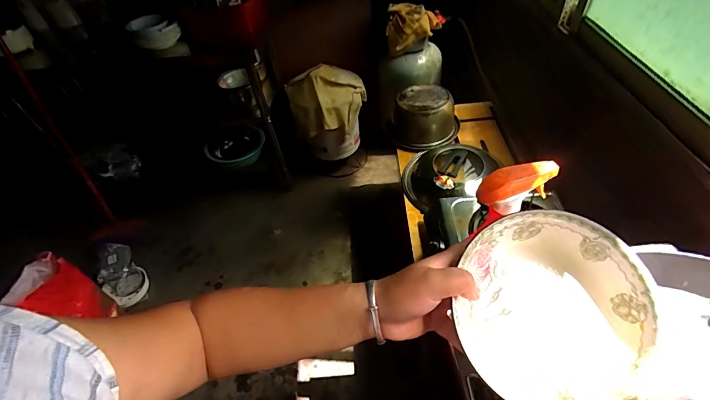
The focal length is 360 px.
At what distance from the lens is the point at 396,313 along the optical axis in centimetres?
29.6

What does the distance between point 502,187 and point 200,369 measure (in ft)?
1.19

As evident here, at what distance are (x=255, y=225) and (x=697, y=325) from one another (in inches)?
60.59

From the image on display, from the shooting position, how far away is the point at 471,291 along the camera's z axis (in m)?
0.29

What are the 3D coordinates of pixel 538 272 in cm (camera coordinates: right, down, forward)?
(17.8, 7.0, 34.8)

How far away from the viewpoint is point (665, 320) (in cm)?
43.7

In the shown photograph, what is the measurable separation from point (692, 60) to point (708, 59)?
0.03 meters

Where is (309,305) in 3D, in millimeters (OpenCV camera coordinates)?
(-41, 94, 318)

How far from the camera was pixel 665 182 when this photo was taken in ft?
2.63

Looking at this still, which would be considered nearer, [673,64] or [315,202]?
[673,64]

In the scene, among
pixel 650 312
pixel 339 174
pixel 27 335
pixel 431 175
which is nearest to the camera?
pixel 27 335

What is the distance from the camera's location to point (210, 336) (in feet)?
1.10

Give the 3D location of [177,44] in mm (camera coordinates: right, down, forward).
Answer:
(-655, -573, 1320)

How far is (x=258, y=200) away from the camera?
5.729 feet

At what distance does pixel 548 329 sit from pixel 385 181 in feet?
4.94

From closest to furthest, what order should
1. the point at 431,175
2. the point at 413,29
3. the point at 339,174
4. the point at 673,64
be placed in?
the point at 673,64 < the point at 431,175 < the point at 413,29 < the point at 339,174

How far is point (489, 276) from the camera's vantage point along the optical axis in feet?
1.15

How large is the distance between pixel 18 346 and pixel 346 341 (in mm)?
224

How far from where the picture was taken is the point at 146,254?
1679 millimetres

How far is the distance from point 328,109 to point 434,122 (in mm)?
504

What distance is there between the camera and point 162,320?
1.058ft

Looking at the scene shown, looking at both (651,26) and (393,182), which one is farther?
(393,182)

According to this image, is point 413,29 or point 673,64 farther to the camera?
point 413,29
